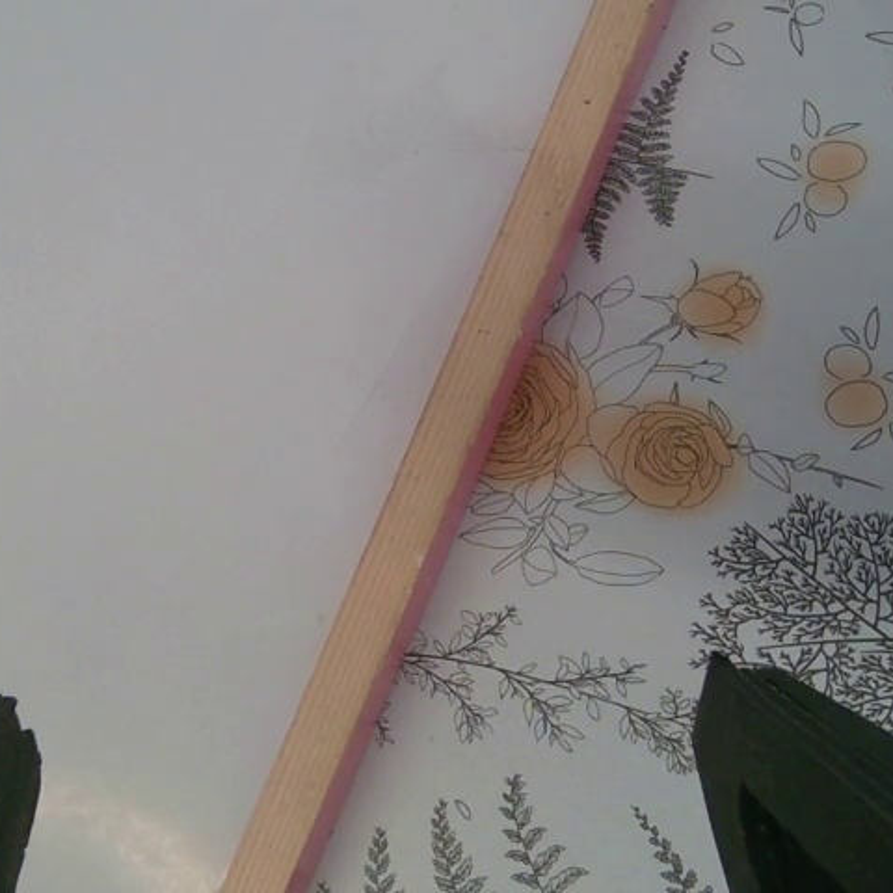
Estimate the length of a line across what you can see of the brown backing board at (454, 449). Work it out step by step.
Actual size ≈ 1.9 cm
Endpoints: (414, 432), (481, 460)
Size in the image = √((481 − 414)² + (460 − 432)²) = 73 px
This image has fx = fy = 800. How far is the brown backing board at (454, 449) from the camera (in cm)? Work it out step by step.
Distance from the camera = focal length × actual size ÷ size in the image = 800 × 1.9 ÷ 73 = 20.8 cm
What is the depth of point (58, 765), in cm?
23.5
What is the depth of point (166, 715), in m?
0.23
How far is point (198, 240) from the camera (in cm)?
25.2
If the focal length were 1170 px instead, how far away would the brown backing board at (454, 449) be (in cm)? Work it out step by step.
Distance from the camera = focal length × actual size ÷ size in the image = 1170 × 1.9 ÷ 73 = 30.5 cm
